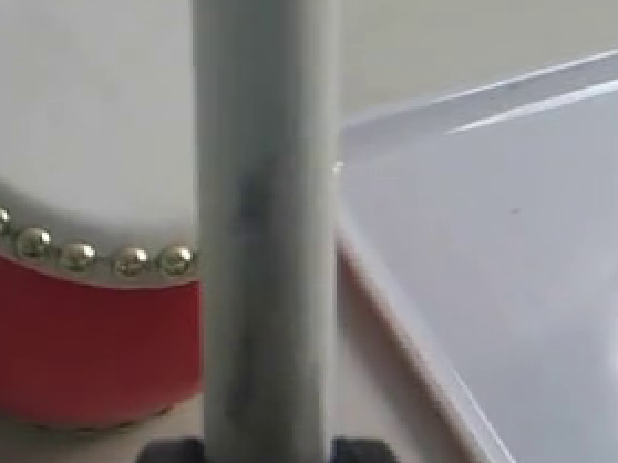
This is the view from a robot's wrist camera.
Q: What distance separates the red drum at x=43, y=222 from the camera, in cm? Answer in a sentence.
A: Along the camera's viewing axis, the red drum at x=43, y=222 is 26.3 cm out.
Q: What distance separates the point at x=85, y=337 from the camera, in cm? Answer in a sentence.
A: Along the camera's viewing axis, the point at x=85, y=337 is 28.0 cm out.
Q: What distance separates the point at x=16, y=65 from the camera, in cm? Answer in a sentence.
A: Along the camera's viewing axis, the point at x=16, y=65 is 28.5 cm out.
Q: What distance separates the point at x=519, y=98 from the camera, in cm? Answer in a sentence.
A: Along the camera's viewing axis, the point at x=519, y=98 is 49.1 cm out.
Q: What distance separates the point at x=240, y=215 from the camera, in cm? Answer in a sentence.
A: Along the camera's viewing axis, the point at x=240, y=215 is 9.4 cm out.
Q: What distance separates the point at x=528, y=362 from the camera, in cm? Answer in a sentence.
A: Along the camera's viewing axis, the point at x=528, y=362 is 40.9 cm out.
